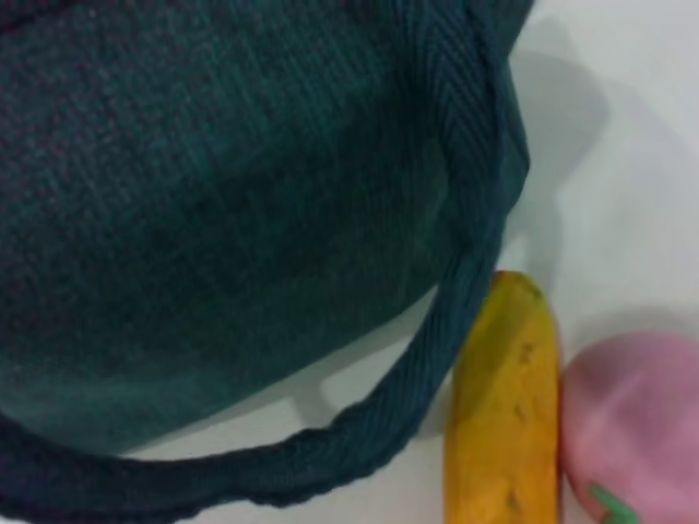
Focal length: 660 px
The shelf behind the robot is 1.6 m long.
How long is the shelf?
The shelf is 1.6 m long.
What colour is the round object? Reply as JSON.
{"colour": "pink"}
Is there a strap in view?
Yes, a fabric strap is in view.
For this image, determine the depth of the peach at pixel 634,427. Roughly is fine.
About 20 cm.
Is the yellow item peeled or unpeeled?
The yellow item is unpeeled.
